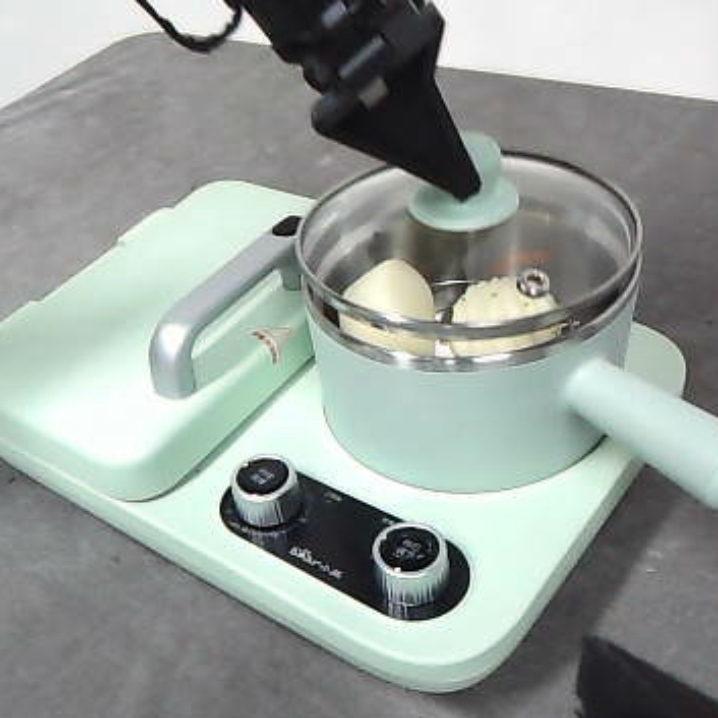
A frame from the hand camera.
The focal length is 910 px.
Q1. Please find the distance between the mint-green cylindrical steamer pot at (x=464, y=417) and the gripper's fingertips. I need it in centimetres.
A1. 31.1 centimetres in a straight line.

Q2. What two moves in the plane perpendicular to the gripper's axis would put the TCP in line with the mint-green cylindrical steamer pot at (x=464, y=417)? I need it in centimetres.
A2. Go 10.1 centimetres to the right and 6.4 centimetres down.

